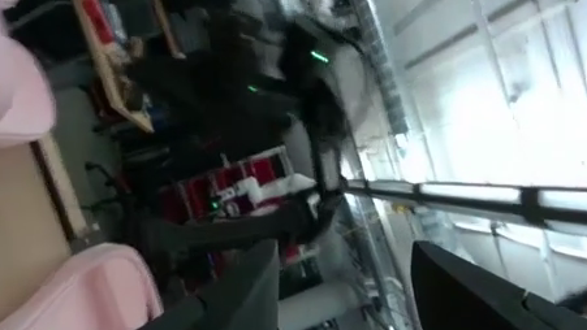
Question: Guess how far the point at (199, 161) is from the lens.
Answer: It's 423.8cm away.

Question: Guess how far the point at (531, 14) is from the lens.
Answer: It's 260.4cm away.

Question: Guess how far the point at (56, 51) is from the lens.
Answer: It's 233.3cm away.

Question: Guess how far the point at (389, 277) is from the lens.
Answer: It's 501.8cm away.

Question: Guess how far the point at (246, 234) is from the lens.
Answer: It's 70.8cm away.

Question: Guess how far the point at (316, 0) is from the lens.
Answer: It's 473.9cm away.

